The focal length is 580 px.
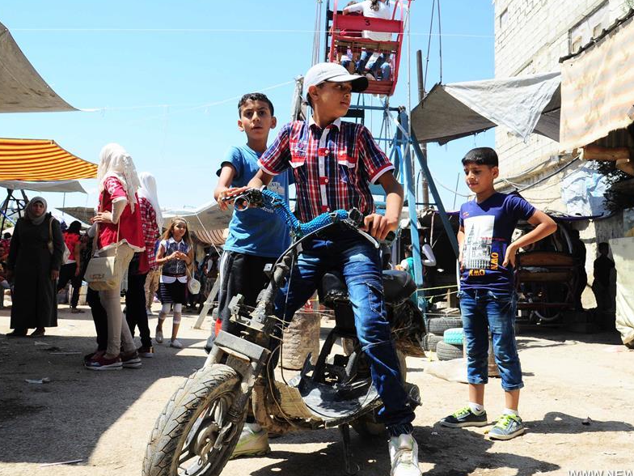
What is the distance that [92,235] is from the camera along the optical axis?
6.44 meters

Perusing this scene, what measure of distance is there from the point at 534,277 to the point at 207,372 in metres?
8.98

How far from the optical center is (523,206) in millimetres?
3860

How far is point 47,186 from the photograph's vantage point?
48.4 feet

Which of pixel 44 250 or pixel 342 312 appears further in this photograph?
pixel 44 250

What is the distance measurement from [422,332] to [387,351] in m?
0.91

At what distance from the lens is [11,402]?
410 centimetres

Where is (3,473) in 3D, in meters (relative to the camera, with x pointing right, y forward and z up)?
(-1.45, 2.71, -1.09)

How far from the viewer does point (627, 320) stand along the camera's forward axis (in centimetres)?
802

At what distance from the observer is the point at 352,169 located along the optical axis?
2.99 m

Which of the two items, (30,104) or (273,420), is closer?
(273,420)

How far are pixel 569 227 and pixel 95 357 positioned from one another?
377 inches

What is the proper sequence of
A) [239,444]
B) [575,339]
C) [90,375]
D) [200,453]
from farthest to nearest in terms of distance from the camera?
1. [575,339]
2. [90,375]
3. [239,444]
4. [200,453]

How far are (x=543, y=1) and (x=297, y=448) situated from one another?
18670 mm

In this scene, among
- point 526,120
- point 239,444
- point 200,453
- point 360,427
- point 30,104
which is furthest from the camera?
point 526,120

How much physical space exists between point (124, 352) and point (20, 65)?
302 cm

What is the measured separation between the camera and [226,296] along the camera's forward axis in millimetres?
3670

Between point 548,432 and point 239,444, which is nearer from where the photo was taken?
point 239,444

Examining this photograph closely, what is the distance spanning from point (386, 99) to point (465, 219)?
694 centimetres

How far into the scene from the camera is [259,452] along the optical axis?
296 centimetres

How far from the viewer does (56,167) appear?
1134 cm

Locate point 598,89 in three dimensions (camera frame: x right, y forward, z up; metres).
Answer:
(3.61, 7.29, 1.90)

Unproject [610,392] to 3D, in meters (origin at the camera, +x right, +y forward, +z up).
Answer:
(2.66, 5.20, -1.40)
